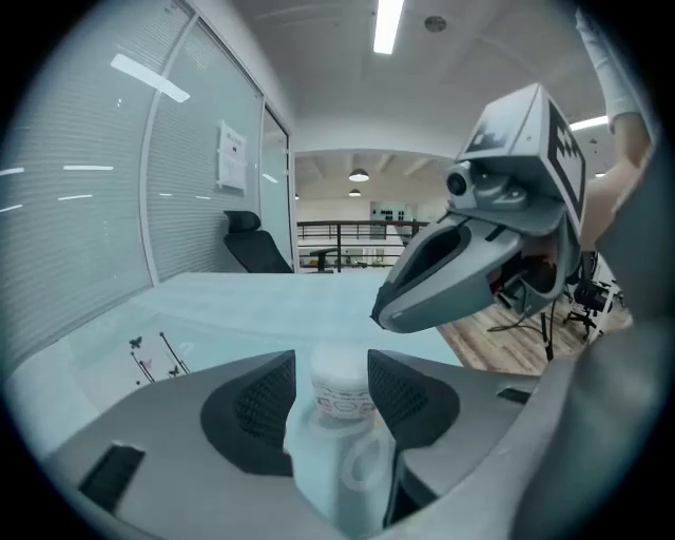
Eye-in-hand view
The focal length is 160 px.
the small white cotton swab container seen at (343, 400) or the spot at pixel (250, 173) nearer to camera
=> The small white cotton swab container seen at (343, 400) is closer.
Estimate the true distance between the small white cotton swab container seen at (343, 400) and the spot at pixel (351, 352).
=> Best guess: 4.5 cm.
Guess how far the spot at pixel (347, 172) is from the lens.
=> Close to 363.7 cm.
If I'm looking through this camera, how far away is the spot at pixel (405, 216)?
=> Roughly 388.2 cm from the viewpoint.
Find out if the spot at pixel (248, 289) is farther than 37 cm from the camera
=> yes
